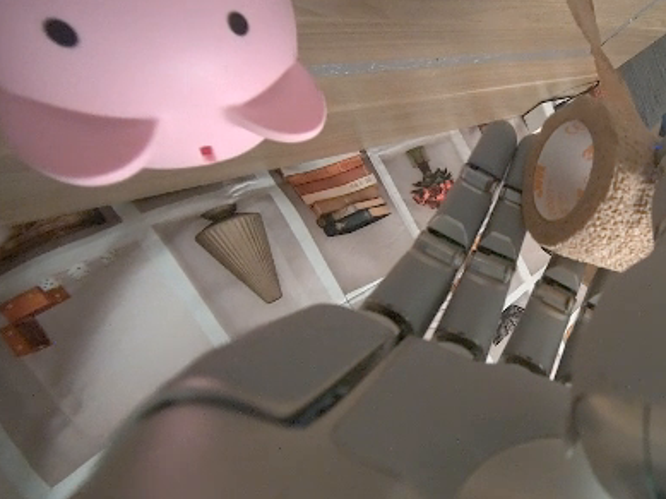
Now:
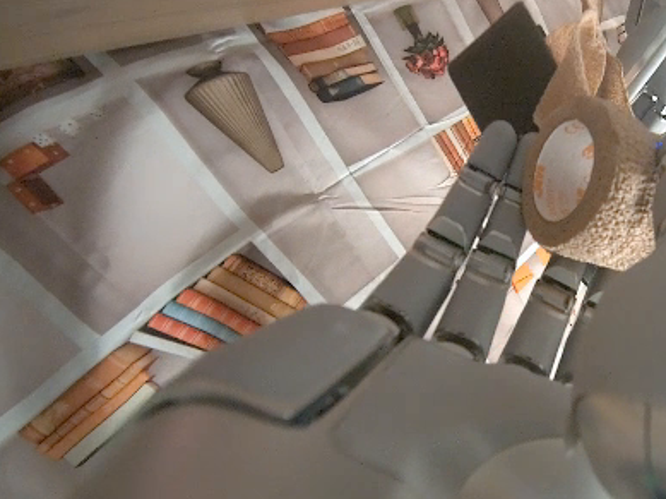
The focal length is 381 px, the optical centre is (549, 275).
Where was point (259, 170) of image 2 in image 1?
[256, 302]
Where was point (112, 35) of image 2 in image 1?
[137, 189]
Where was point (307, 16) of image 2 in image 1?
[325, 160]
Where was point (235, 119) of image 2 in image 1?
[240, 255]
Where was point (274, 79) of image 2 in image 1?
[285, 217]
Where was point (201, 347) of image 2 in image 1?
hidden
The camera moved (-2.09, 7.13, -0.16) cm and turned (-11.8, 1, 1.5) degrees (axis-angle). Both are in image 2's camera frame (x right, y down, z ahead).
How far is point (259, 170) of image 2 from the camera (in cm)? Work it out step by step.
Same point in image 1: (256, 302)
Lens distortion: small, but non-square pixels can throw off triangulation
Estimated depth ≈ 53.7 cm
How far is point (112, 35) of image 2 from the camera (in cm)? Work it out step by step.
Same point in image 1: (137, 189)
Lens distortion: small, but non-square pixels can throw off triangulation
Estimated depth ≈ 41.1 cm
